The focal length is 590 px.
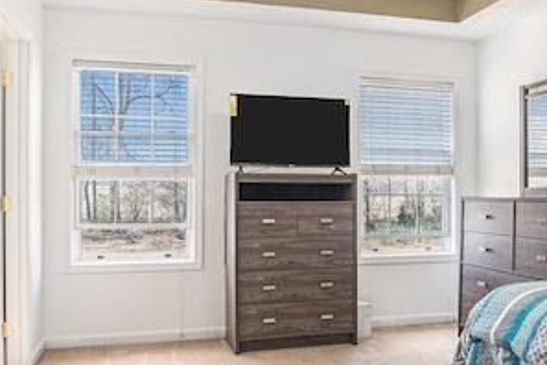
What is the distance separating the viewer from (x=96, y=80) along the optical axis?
15.3ft

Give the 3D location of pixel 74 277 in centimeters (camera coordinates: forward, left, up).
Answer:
(449, 148, -72)

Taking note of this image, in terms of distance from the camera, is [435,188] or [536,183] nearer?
[536,183]

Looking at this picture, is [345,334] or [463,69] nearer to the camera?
[345,334]

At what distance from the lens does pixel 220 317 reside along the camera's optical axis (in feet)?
15.3

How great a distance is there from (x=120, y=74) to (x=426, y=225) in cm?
286

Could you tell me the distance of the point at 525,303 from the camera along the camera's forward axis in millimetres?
1945

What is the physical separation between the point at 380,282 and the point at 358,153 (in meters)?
1.13

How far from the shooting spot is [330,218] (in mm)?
4331

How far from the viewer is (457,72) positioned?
5.26m

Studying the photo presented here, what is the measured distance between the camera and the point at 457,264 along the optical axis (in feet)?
16.6

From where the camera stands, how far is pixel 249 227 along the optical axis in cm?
421

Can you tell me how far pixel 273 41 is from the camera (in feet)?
16.0

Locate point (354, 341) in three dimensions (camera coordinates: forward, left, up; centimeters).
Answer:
(434, -62, -121)

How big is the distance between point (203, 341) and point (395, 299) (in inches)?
65.9

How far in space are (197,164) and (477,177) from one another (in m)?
2.50

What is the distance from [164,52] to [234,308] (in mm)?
2036

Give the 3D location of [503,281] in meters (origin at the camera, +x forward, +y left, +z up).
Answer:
(3.96, -1.61, -0.69)

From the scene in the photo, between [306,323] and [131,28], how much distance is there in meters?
2.59

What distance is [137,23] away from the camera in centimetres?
469
